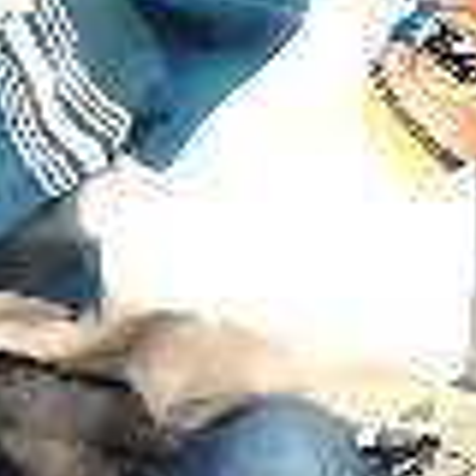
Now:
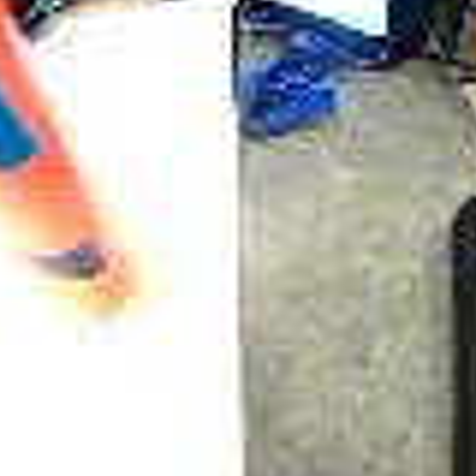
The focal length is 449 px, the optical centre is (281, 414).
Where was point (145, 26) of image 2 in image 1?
hidden
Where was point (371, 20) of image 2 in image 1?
out of view
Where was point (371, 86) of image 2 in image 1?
out of view
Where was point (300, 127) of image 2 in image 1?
out of view
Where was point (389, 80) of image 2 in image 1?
out of view
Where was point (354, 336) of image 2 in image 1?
out of view
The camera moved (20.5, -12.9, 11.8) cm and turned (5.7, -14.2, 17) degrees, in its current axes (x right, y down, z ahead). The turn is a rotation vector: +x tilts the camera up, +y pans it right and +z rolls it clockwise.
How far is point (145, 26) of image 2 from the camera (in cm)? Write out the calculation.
In image 1: hidden, so can't triangulate
Depth ~ 24.3 cm
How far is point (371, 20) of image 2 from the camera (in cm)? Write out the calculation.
In image 1: out of view, so can't triangulate
Depth ~ 22.2 cm
